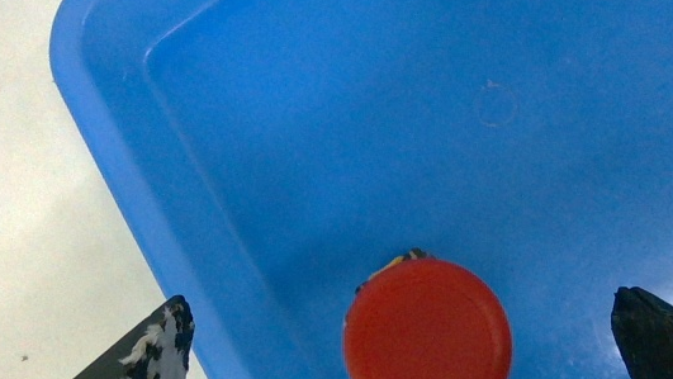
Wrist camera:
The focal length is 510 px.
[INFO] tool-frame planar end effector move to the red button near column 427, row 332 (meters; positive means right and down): (+0.006, +0.015)
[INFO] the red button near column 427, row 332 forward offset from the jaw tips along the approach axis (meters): 0.009
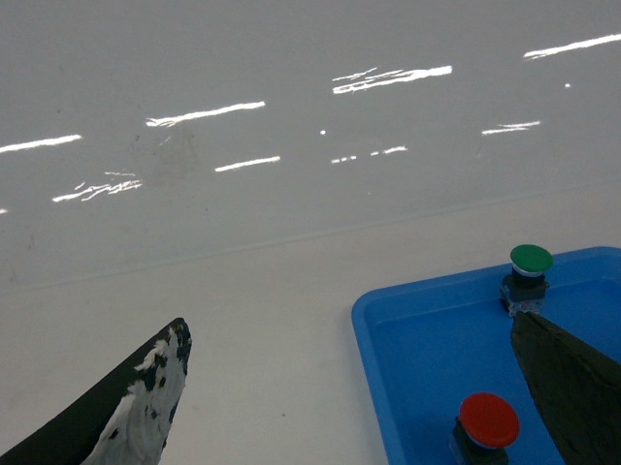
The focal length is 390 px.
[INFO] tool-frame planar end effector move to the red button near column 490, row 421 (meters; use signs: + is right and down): (+0.109, +0.173)
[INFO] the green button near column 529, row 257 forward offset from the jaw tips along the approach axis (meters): 0.251
